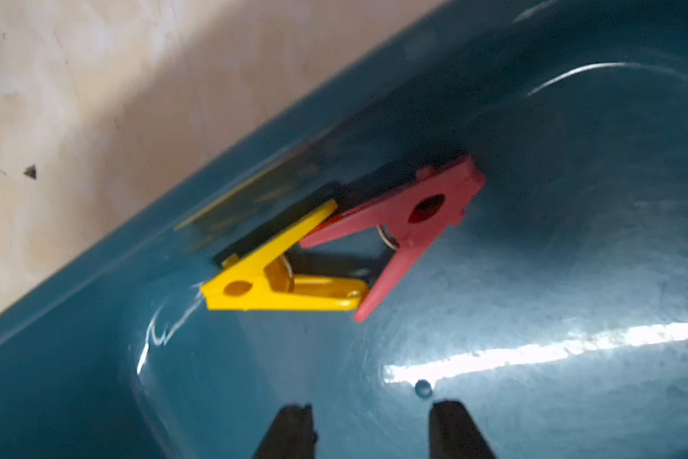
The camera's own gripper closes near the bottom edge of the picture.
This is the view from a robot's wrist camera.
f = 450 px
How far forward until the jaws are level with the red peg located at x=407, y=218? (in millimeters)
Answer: Roughly 44 mm ahead of the tips.
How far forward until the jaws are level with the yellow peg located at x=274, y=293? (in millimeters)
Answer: Roughly 48 mm ahead of the tips.
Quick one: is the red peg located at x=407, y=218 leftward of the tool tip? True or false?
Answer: False.
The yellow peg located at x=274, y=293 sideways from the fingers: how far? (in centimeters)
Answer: That's 2.9 cm left.
